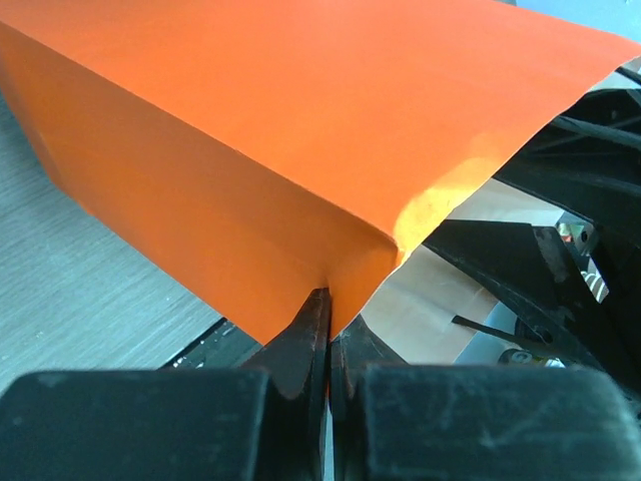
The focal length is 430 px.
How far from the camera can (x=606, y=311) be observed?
189 millimetres

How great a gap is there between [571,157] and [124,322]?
322 millimetres

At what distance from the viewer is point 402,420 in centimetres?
3.1

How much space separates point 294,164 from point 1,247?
0.873 ft

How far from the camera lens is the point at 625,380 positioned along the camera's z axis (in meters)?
0.17

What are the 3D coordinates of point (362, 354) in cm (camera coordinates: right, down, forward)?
(0.8, 2.3, 8.6)

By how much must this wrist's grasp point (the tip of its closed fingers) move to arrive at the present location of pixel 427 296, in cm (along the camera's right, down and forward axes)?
(5.2, 1.0, 7.0)

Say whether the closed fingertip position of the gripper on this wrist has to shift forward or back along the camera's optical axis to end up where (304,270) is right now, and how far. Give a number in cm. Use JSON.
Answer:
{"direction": "back", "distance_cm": 2.5}

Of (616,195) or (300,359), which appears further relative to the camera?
(616,195)

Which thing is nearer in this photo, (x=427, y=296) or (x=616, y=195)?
(x=616, y=195)

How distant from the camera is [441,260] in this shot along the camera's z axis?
22.9cm

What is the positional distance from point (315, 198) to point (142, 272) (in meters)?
0.28

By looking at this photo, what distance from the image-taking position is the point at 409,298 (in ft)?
0.72

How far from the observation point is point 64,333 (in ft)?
1.03

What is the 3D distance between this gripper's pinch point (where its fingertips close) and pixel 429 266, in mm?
96

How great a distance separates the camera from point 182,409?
0.105 feet

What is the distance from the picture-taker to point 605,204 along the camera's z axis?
14.7cm

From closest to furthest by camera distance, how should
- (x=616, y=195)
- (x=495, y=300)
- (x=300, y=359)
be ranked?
(x=300, y=359) < (x=616, y=195) < (x=495, y=300)

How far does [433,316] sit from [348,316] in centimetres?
11.5

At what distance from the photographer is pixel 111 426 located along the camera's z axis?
3.1cm

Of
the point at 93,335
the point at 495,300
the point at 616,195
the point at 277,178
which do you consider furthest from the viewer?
the point at 93,335

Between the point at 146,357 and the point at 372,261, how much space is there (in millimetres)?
313

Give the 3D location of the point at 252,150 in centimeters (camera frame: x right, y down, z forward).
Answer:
(-1.7, -2.3, 11.3)

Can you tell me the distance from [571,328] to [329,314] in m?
0.13

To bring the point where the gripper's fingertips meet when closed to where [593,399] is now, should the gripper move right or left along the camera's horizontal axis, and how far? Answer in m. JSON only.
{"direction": "right", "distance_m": 0.018}

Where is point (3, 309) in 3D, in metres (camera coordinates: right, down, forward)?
(-0.209, 0.045, 0.289)

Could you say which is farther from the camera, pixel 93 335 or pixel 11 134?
pixel 93 335
